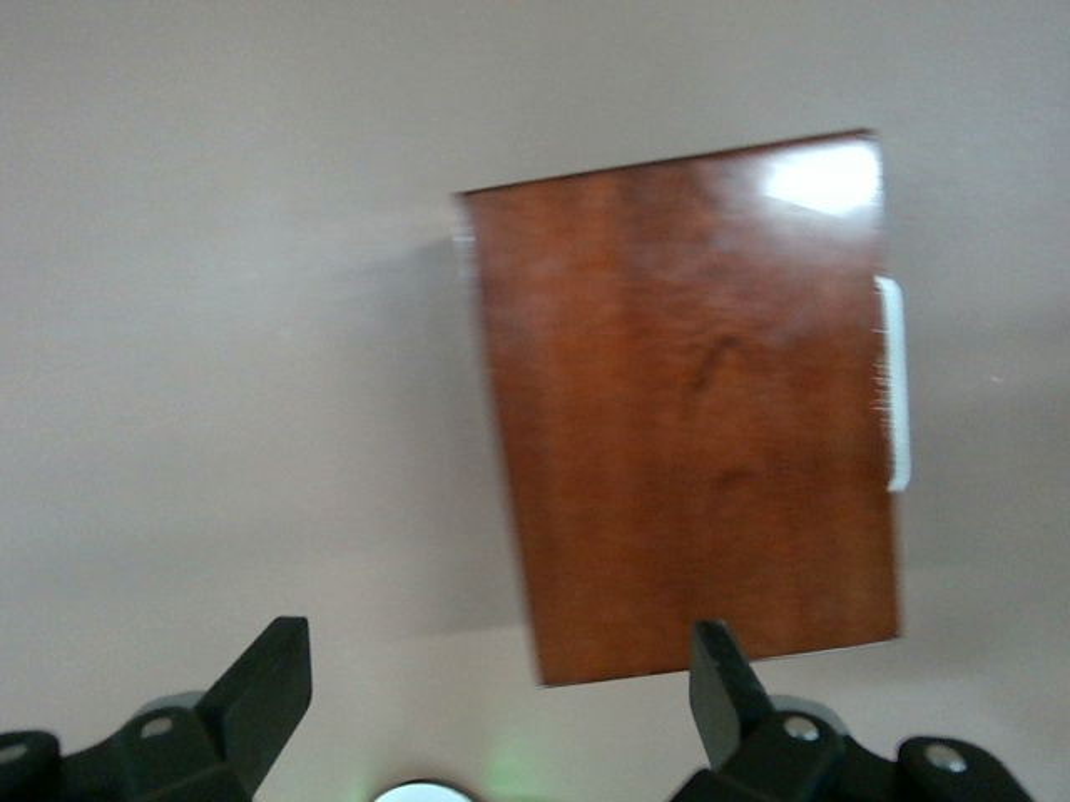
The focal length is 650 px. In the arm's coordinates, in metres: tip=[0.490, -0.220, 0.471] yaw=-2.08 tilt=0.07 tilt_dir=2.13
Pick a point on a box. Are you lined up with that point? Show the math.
Box: pixel (692, 403)
Going straight down, the gripper lands at: (538, 443)
Error right in the picture ≈ 0.100 m
Error up in the picture ≈ 0.025 m
Picture right, in the arm's axes = (cos(yaw), sin(yaw)) = (cos(-2.08), sin(-2.08)) = (-0.487, -0.873)
Picture up, in the arm's axes = (-sin(yaw), cos(yaw)) = (0.873, -0.487)
Move = error right × picture right + error up × picture up = 0.100 × (-0.487, -0.873) + 0.025 × (0.873, -0.487) = (-0.027, -0.099) m
Goal = tip + move = (0.490, -0.220) + (-0.027, -0.099) = (0.463, -0.319) m
Distance to move = √((-0.027)² + (-0.099)²) = 0.103 m
Lined up (within 0.02 m)? 0.103 ≥ 0.02, so no
